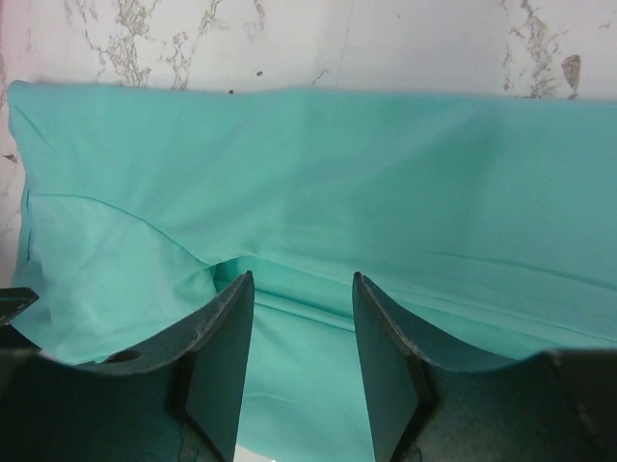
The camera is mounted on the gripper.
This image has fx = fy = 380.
- distance from camera to point <373, 426>: 10.7 cm.
- distance between point <373, 426> and point <101, 136>: 27.2 cm.
- Euclidean point <59, 92>–point <72, 42>: 4.2 cm.
- measured depth of point <101, 136>: 27.7 cm.
- viewer distance to point <20, 339>: 30.7 cm.
- d(point <20, 339>, point <34, 97>): 19.6 cm.
- depth at point <53, 215>: 29.5 cm.
- distance from camera to point <59, 92>: 29.2 cm.
